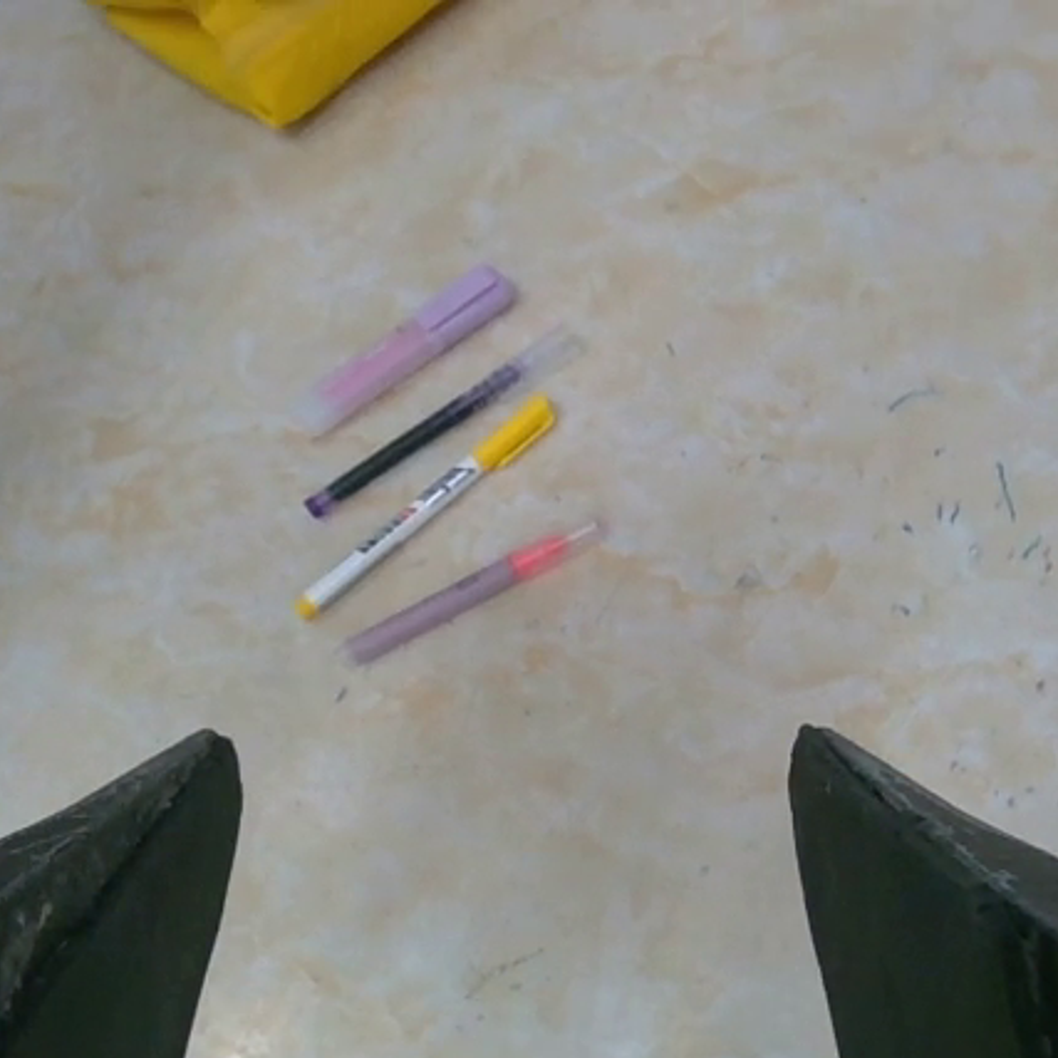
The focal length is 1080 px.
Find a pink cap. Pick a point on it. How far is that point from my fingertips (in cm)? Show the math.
Where the fingertips would meet: pixel (514, 750), depth ≈ 14.9 cm
Pink cap: pixel (474, 298), depth ≈ 49.2 cm
Forward = object depth - fingertip depth = 49.2 - 14.9 = 34.3 cm
Right of the fingertips ≈ -2.8 cm
Down from the fingertips ≈ -16.0 cm
Total distance = √(forward² + right² + down²) = √(34.3² + (-2.8)² + (-16.0)²) = 38.0 cm
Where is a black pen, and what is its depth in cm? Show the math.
Position in the image: (553, 348)
Edge pixels: (314, 514), (573, 336)
Size in pixels = √((573 - 314)² + (514 - 336)²) = 314 px
Physical size ≈ 14.2 cm
Depth = focal length × physical size / size in pixels = 1080 × 14.2 / 314 = 48.8 cm
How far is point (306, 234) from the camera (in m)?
0.561
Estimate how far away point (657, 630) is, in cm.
41.6
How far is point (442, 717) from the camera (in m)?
0.425
